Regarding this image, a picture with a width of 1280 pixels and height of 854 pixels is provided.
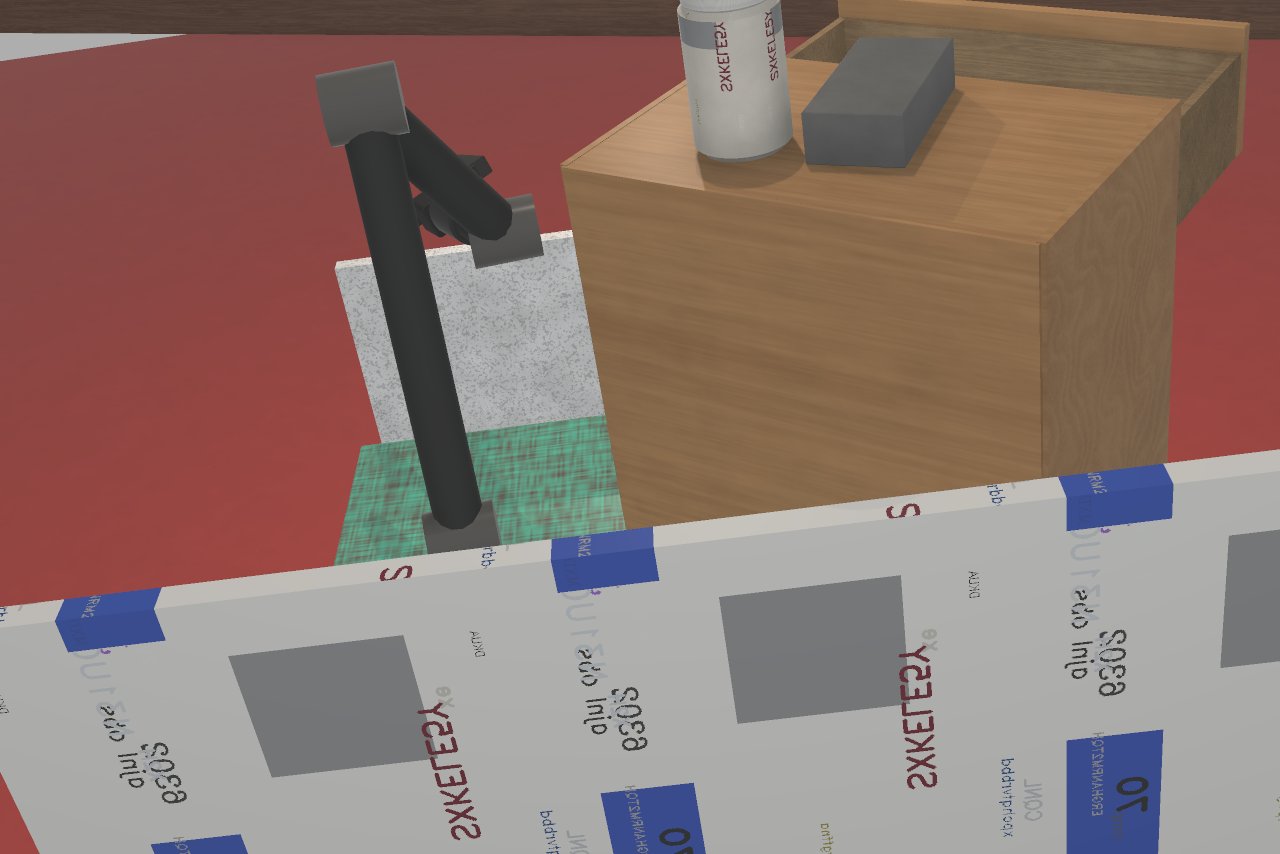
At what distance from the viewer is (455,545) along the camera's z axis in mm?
1562

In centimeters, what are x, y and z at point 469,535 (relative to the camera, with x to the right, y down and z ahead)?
(-16.2, 10.3, 156.4)

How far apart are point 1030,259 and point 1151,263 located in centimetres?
22.8

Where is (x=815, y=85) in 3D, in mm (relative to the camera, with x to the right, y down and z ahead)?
(149, -290, 1395)

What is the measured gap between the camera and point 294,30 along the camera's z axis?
5.773 metres

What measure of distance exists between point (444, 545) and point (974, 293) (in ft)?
2.040

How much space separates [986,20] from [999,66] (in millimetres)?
44

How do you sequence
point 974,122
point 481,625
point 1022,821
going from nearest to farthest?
point 481,625 < point 1022,821 < point 974,122

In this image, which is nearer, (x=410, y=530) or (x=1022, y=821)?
(x=1022, y=821)

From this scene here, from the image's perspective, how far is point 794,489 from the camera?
53.65 inches

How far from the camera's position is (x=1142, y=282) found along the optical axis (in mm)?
1285

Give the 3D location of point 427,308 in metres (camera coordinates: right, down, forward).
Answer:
(-0.193, -0.108, 1.492)

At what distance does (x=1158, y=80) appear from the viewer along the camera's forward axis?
1.454 meters

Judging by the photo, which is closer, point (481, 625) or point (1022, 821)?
point (481, 625)

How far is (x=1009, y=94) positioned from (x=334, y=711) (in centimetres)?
73.2

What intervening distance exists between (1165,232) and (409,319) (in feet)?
2.147

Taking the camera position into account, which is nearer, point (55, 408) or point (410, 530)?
point (410, 530)

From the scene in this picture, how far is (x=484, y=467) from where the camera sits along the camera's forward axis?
1.935 metres

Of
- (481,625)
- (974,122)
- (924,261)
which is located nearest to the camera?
(481,625)

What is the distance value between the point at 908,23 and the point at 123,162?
3.869 metres

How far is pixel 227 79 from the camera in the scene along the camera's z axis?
5477 millimetres

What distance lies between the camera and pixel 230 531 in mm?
3204

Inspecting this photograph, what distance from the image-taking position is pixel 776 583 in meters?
0.938
